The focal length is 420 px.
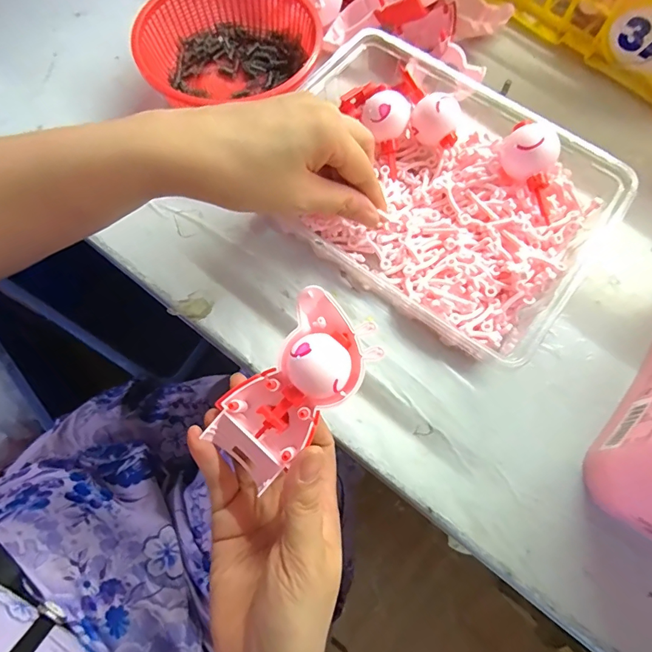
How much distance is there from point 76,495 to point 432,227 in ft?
1.202

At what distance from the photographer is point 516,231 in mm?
278

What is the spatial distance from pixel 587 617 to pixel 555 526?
4.6cm

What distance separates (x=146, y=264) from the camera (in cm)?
29.7

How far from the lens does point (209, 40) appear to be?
1.158 ft

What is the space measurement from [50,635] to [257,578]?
0.360ft

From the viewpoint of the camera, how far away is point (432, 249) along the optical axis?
28.8cm

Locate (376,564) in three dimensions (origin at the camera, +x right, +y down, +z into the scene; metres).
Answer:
(0.107, 0.502, 0.893)

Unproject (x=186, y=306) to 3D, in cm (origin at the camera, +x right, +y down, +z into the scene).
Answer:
(-9.4, -1.3, 28.7)

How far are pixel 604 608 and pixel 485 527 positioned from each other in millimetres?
74

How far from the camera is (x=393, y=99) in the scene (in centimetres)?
29.7

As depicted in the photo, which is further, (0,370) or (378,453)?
(0,370)

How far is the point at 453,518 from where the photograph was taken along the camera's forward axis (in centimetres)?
24.7

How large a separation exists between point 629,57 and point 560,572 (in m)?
0.391

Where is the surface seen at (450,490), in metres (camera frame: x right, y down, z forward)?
(0.074, 0.098, 0.252)

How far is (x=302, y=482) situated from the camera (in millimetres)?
205

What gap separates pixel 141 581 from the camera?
0.310 metres

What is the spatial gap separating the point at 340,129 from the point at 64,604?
0.356 metres

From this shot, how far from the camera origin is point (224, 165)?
211 millimetres

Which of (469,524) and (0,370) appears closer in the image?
(469,524)

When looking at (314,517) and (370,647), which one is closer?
(314,517)

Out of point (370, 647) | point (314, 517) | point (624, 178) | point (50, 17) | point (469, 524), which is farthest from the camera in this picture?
point (370, 647)

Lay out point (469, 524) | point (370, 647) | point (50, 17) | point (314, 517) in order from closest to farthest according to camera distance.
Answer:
point (314, 517) < point (469, 524) < point (50, 17) < point (370, 647)
